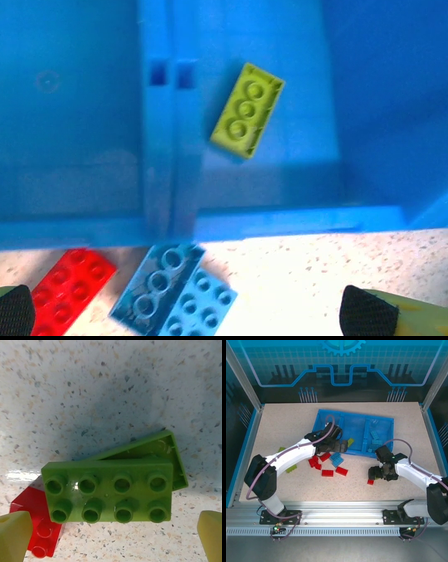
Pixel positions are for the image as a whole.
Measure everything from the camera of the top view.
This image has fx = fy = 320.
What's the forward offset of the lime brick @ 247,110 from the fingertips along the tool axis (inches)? 6.6 in.
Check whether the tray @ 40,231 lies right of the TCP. No.
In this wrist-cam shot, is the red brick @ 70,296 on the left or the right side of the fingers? Left.
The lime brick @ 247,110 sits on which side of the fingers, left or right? Right.
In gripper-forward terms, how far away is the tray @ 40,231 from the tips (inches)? 2.6 in.
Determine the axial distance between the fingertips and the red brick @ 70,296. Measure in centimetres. 7.4 cm.
